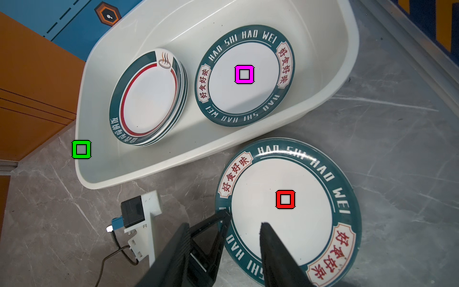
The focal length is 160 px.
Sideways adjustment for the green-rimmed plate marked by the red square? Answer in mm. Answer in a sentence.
The left-right offset of the green-rimmed plate marked by the red square with respect to the end effector is 88mm right.
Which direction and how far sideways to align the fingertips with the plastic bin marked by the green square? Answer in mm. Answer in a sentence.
The side-to-side move that centers the gripper on the plastic bin marked by the green square is 270mm left.
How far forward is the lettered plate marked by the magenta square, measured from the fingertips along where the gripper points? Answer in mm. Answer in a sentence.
Ignoring sideways offset, the lettered plate marked by the magenta square is ahead of the fingertips along the gripper's pointing direction by 249mm.
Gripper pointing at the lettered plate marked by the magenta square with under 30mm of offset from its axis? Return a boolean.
False
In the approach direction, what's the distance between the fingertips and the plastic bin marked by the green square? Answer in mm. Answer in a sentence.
The forward distance from the fingertips along the gripper's pointing direction to the plastic bin marked by the green square is 209mm.
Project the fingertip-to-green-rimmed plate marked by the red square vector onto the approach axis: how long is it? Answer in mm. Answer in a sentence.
The gripper's remaining advance to be level with the green-rimmed plate marked by the red square is 104mm.
